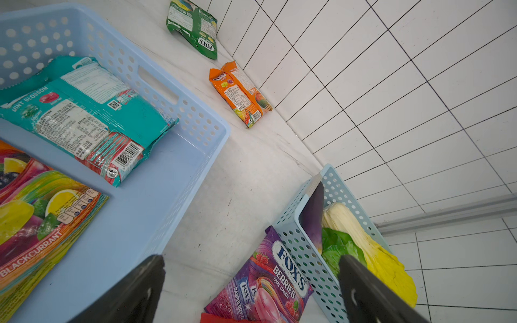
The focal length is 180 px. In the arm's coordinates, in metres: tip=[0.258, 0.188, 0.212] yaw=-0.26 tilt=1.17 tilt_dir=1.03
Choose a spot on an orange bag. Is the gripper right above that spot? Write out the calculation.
Orange bag: pixel (246, 101)
Spot straight below the gripper: (165, 285)
Error right in the picture ≈ 0.085 m
Error up in the picture ≈ 0.361 m
Picture right, in the arm's axes = (cos(yaw), sin(yaw)) = (cos(-0.26), sin(-0.26)) = (0.966, -0.257)
Picture up, in the arm's axes = (-sin(yaw), cos(yaw)) = (0.257, 0.966)
Move = error right · picture right + error up · picture up = 0.085 · (0.966, -0.257) + 0.361 · (0.257, 0.966) = (0.175, 0.327) m
Target = tip + move = (0.258, 0.188) + (0.175, 0.327) = (0.433, 0.515) m
Length of the move = √(0.175² + 0.327²) = 0.371 m
Lined up (within 0.02 m)? 0.371 ≥ 0.02, so no
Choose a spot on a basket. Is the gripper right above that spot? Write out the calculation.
Basket: pixel (327, 295)
Spot straight below the gripper: (165, 285)
Error right in the picture ≈ 0.262 m
Error up in the picture ≈ -0.006 m
Picture right, in the arm's axes = (cos(yaw), sin(yaw)) = (cos(-0.26), sin(-0.26)) = (0.966, -0.257)
Picture up, in the arm's axes = (-sin(yaw), cos(yaw)) = (0.257, 0.966)
Move = error right · picture right + error up · picture up = 0.262 · (0.966, -0.257) + (-0.006) · (0.257, 0.966) = (0.252, -0.073) m
Target = tip + move = (0.258, 0.188) + (0.252, -0.073) = (0.510, 0.115) m
Length of the move = √(0.252² + (-0.073)²) = 0.262 m
Lined up (within 0.02 m)? 0.262 ≥ 0.02, so no
